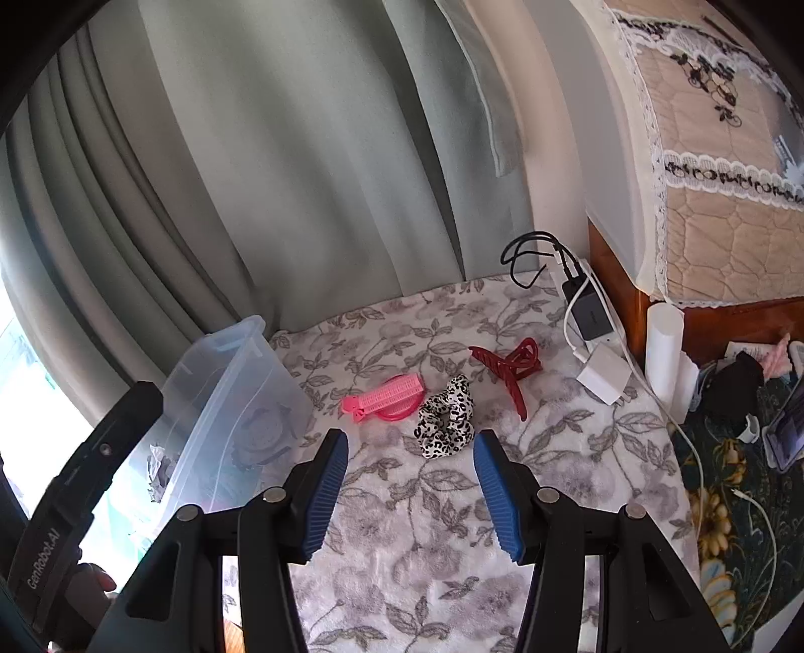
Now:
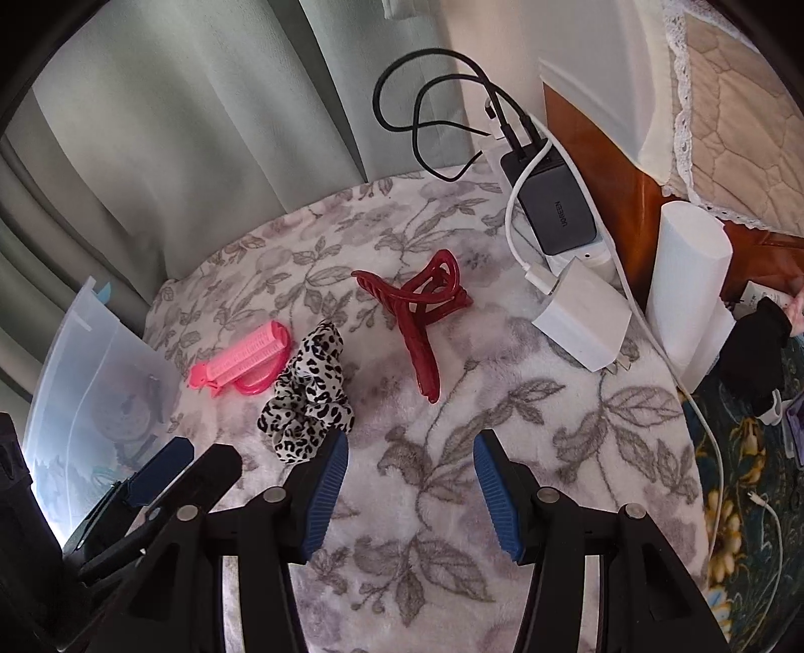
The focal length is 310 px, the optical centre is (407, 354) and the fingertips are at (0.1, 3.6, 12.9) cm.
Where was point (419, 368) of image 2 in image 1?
[518, 404]
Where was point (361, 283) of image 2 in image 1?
[475, 354]
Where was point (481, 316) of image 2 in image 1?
[547, 376]
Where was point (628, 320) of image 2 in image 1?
[629, 375]
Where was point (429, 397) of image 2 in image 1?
[522, 419]
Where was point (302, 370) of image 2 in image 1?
[452, 399]
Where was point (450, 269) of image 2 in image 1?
[533, 350]
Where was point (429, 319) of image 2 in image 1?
[518, 377]
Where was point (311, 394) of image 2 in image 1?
[455, 414]
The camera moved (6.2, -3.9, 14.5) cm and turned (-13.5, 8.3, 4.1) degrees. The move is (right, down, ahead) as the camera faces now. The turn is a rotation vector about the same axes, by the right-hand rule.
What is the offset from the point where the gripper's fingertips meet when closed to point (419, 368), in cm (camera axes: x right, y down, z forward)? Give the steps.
Same point in image 1: (518, 404)
Lens distortion: too large to triangulate
Depth ≈ 17.3 cm
Right of the camera = (x - centre x) × depth / focal length = (419 - 407) × 17.3 / 310 = 0.7 cm
Down from the camera = (y - centre y) × depth / focal length = (368 - 354) × 17.3 / 310 = 0.8 cm
Offset = (right, down, depth) - fingertips = (0.7, 0.8, 17.3) - (0.1, 3.6, 12.9) = (0.6, -2.8, 4.4) cm
Between the fingers? no
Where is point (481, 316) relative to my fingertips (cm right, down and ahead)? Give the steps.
Same point in image 1: (547, 376)
Lens distortion: too large to triangulate
Depth ≈ 20.5 cm
Right of the camera = (x - centre x) × depth / focal length = (481 - 407) × 20.5 / 310 = 4.9 cm
Down from the camera = (y - centre y) × depth / focal length = (316 - 354) × 20.5 / 310 = -2.5 cm
Offset = (right, down, depth) - fingertips = (4.9, -2.5, 20.5) - (0.1, 3.6, 12.9) = (4.8, -6.1, 7.6) cm
Between the fingers? no
